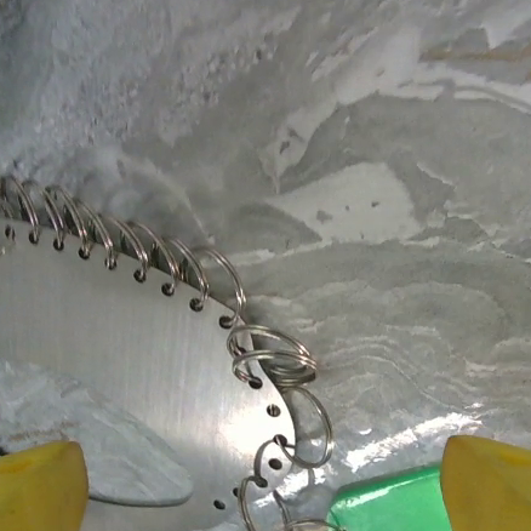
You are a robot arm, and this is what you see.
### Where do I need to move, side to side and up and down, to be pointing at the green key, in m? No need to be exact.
right by 0.04 m; down by 0.04 m

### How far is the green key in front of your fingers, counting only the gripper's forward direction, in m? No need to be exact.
approx. 0.02 m

